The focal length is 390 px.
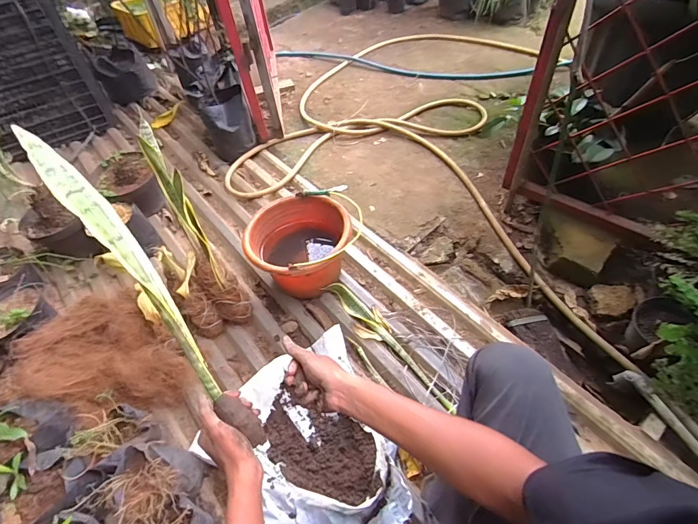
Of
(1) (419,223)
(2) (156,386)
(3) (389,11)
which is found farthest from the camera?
(3) (389,11)

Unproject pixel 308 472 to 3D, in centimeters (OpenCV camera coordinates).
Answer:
(-8.2, 42.8, 79.1)

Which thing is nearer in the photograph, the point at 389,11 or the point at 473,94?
the point at 473,94

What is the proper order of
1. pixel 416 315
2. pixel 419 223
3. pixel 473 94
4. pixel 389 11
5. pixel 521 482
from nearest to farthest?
pixel 521 482 → pixel 416 315 → pixel 419 223 → pixel 473 94 → pixel 389 11

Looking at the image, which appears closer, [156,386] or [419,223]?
[156,386]

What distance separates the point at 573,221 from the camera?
1128 millimetres

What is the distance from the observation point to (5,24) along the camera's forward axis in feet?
4.659

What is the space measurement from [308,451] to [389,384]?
0.235 m

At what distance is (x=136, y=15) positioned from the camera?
2128 millimetres

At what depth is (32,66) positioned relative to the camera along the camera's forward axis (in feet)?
5.011

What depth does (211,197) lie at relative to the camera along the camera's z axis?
1.413 m

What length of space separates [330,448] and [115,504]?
0.418 metres

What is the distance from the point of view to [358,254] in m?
1.180

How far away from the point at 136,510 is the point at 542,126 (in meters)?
1.391

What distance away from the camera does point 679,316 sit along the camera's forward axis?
84.7 centimetres

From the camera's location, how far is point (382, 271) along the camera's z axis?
1.134 metres

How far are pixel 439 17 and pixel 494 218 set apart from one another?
6.027 feet

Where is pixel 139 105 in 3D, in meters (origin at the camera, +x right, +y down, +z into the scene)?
(-1.032, -0.768, 1.911)

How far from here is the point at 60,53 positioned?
153.2 centimetres

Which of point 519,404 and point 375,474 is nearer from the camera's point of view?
point 519,404

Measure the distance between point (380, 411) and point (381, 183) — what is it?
1018 millimetres

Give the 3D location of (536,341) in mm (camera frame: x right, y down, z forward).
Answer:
(483, 204, 997)

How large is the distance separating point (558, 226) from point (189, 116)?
1.601 metres
